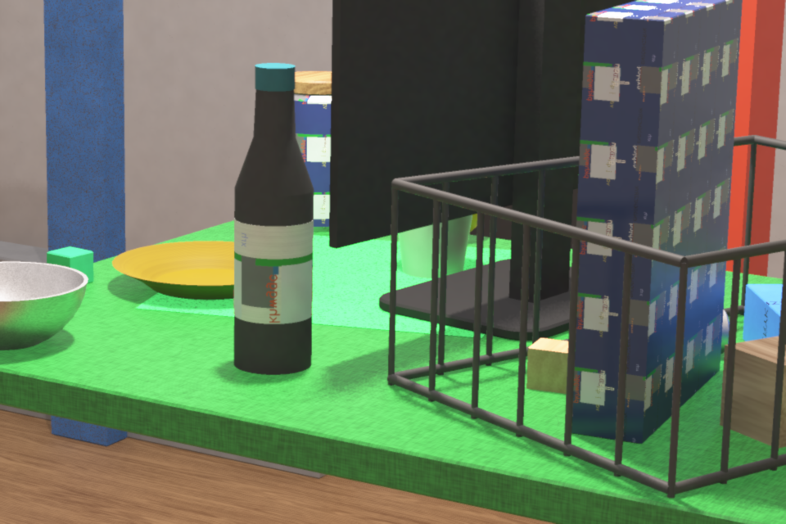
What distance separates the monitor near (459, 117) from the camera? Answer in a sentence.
Along the camera's viewing axis, the monitor near (459, 117) is 1.62 m out.

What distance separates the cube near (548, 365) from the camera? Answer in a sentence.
Along the camera's viewing axis, the cube near (548, 365) is 1.48 m out.

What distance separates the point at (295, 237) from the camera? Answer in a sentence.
Along the camera's viewing axis, the point at (295, 237) is 1.50 m out.

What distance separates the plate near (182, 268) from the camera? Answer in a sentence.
Along the camera's viewing axis, the plate near (182, 268) is 1.82 m out.

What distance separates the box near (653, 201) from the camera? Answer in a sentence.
Along the camera's viewing axis, the box near (653, 201) is 1.33 m out.

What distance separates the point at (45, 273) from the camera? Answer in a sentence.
Along the camera's viewing axis, the point at (45, 273) is 1.64 m out.

